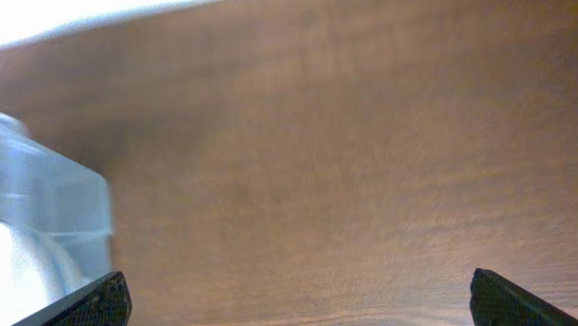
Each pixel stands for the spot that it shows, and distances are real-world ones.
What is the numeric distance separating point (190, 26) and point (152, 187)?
20.6cm

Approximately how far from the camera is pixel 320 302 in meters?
0.329

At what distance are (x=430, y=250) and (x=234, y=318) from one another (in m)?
0.203

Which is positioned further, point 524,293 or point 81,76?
point 81,76

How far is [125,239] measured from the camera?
0.370 m

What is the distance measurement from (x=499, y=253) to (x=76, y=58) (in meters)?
0.537

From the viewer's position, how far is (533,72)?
35.8 centimetres

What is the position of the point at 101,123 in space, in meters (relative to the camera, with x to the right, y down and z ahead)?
(-0.225, -0.047, 0.411)

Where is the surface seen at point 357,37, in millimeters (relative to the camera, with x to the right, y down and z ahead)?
(80, -145, 395)

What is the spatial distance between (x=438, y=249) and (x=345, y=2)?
0.298 m

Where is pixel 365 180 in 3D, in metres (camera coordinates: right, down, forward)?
(0.079, 0.018, 0.353)

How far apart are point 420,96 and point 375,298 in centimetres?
21.5

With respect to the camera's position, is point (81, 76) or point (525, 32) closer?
point (525, 32)

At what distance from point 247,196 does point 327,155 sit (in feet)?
0.314

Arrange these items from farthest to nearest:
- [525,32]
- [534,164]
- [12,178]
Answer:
[525,32] → [534,164] → [12,178]

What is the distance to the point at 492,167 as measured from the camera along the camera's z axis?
1.114 ft

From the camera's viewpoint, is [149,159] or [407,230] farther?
[149,159]

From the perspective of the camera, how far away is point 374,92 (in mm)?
375

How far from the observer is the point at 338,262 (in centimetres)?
33.6

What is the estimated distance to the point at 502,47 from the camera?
0.369 metres

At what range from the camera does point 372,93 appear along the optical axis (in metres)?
0.375

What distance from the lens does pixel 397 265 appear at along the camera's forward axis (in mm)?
328

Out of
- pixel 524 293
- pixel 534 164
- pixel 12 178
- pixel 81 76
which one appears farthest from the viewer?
pixel 81 76
